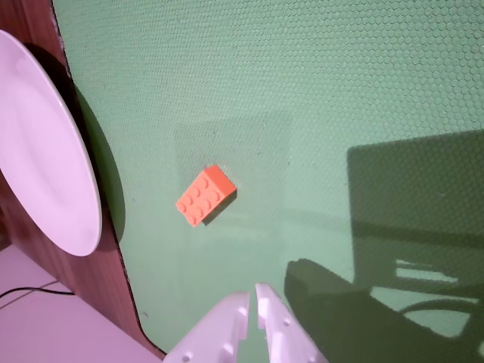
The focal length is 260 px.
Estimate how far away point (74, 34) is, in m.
0.166
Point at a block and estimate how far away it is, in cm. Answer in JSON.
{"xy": [212, 187], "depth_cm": 13.2}
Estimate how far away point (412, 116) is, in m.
0.081
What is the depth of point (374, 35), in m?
0.079
